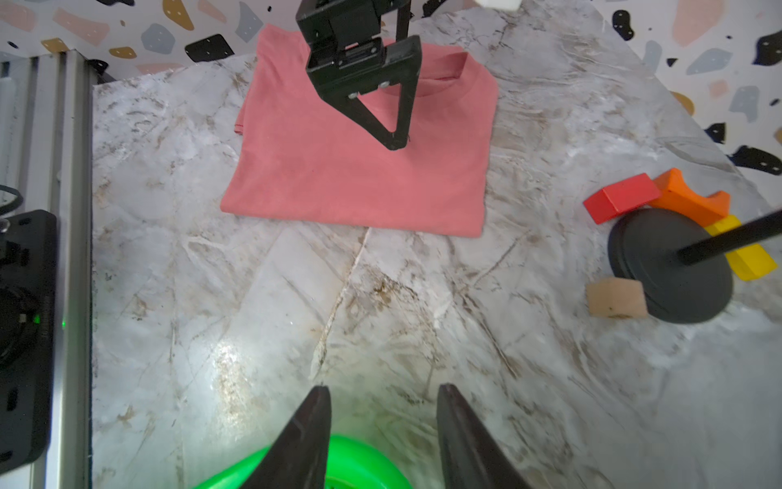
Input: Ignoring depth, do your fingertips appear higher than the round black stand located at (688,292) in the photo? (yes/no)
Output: No
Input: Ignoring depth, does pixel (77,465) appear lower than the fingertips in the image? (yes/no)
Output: Yes
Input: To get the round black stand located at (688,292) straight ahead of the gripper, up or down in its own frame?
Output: down
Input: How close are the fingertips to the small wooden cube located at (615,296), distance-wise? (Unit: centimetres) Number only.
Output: 25
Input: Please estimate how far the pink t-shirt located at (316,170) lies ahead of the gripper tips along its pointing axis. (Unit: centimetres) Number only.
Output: 23
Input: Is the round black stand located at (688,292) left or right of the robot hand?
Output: right
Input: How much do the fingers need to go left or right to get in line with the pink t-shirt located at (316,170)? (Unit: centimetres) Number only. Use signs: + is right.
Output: -8
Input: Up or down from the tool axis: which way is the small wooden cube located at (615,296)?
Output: down
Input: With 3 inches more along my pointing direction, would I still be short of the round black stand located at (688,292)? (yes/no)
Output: Yes
